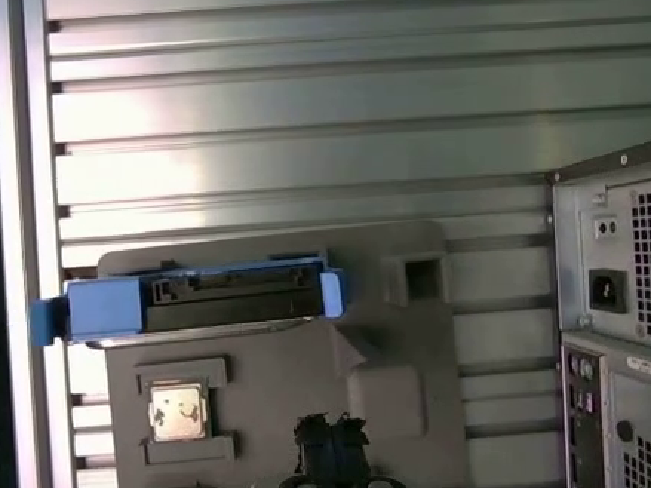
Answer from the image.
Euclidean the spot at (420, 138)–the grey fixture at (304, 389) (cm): 17
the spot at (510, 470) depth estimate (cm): 38
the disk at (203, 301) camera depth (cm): 21
